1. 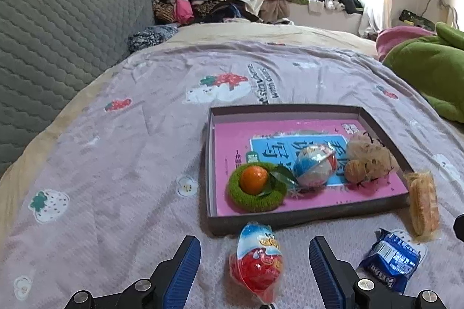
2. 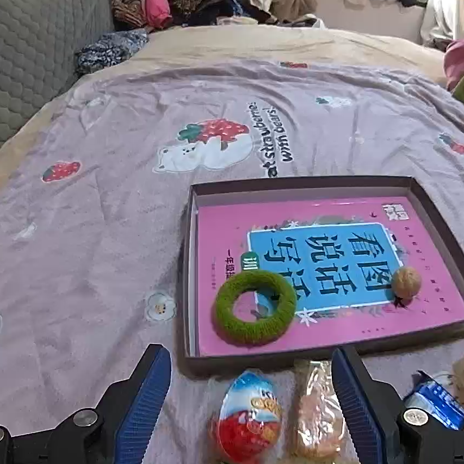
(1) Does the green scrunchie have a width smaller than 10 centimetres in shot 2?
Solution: Yes.
